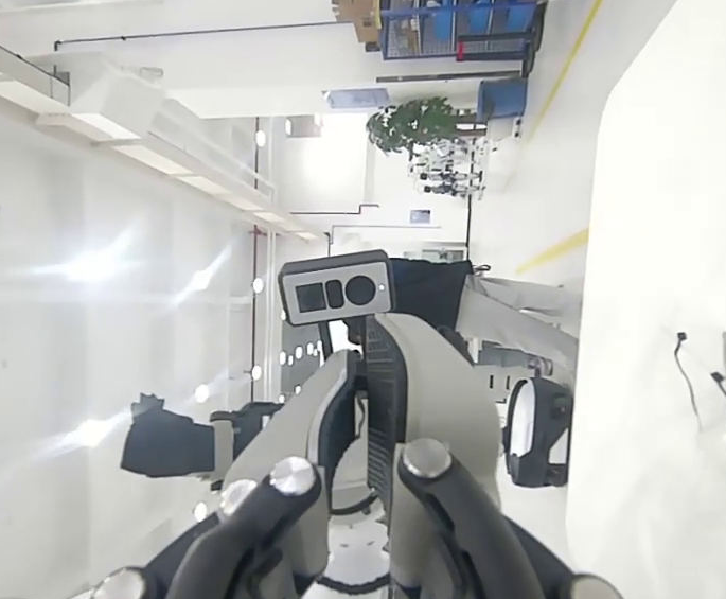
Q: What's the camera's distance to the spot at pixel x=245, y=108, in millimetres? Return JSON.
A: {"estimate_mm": 5628}
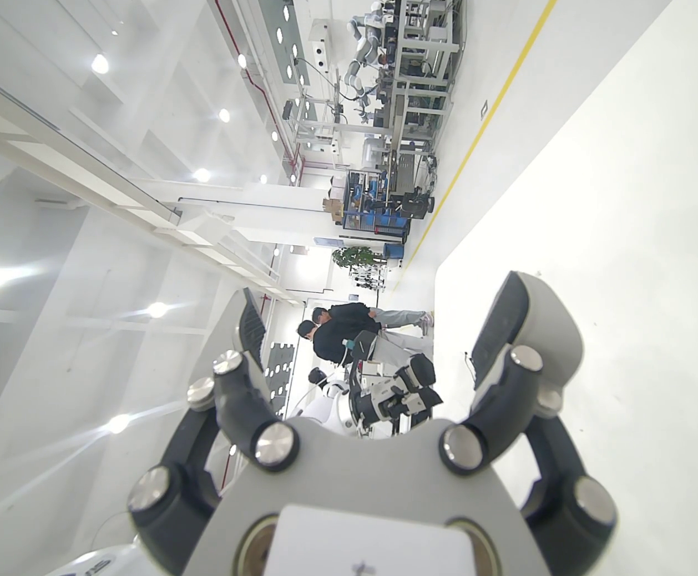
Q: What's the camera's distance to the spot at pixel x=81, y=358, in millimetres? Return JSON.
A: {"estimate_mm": 3907}
